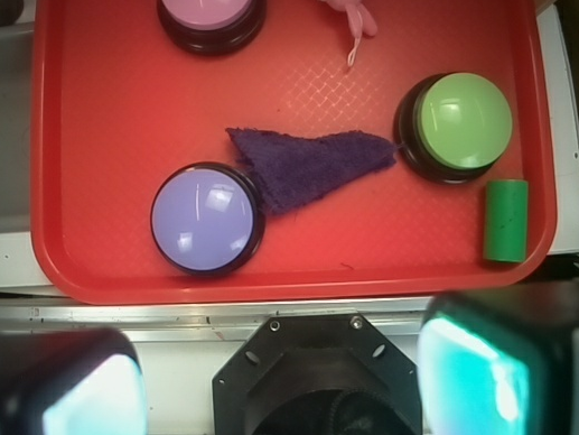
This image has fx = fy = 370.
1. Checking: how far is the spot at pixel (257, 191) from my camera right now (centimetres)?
Roughly 27.9 centimeters.
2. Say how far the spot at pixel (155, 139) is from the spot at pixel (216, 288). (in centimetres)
Somewhere around 12.8 centimeters.
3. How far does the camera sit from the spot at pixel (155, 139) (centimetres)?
Maybe 29.1 centimeters.
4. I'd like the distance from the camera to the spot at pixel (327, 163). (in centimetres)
The spot at pixel (327, 163) sits about 27.7 centimeters away.
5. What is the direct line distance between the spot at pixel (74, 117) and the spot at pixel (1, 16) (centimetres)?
Somewhere around 11.2 centimeters.
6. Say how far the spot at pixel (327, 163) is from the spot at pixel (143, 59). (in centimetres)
The distance is about 17.2 centimeters.
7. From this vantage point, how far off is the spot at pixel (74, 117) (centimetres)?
The camera is 29.0 centimeters from the spot at pixel (74, 117).
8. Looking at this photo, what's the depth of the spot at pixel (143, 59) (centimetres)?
29.4 centimeters.
